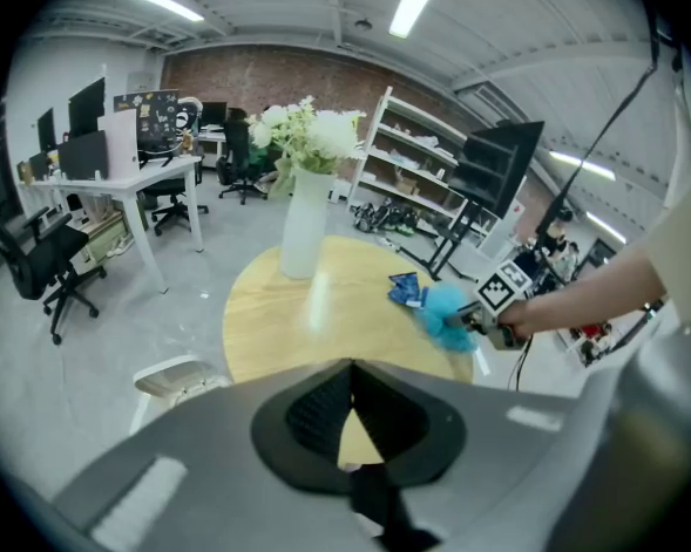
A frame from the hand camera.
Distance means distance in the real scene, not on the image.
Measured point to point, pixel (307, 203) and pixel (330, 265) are 0.7 ft apart.
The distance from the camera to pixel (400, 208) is 9.0 ft.
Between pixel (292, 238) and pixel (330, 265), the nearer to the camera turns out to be pixel (292, 238).
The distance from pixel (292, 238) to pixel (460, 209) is 12.4 ft.
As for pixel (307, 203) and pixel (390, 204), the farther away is pixel (390, 204).
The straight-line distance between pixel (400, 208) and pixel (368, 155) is 3.5 ft.
